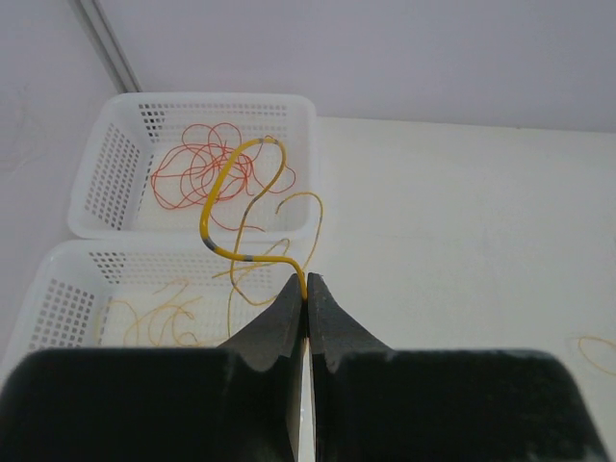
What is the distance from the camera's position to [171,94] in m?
0.625

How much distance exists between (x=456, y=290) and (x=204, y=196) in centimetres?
44.3

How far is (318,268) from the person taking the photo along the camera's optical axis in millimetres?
592

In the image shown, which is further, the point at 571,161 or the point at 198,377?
the point at 571,161

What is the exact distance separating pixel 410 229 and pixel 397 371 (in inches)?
24.67

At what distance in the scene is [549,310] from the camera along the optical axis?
1.901 feet

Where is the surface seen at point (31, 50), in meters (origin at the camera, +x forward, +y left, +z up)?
(0.472, 0.353, 0.236)

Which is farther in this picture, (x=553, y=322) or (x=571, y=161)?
(x=571, y=161)

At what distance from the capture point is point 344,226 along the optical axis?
63.8 cm

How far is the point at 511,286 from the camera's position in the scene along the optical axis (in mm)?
596

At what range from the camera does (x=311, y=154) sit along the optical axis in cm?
57.2

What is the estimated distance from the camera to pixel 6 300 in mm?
450

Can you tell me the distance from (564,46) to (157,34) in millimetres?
642

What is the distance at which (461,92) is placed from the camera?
2.206 feet

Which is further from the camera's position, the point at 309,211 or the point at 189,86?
the point at 189,86

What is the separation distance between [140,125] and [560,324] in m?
0.763

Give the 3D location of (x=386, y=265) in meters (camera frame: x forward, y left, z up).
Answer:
(0.608, -0.122, -0.045)

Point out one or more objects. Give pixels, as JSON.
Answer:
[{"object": "banded yellow cable", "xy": [203, 226]}]
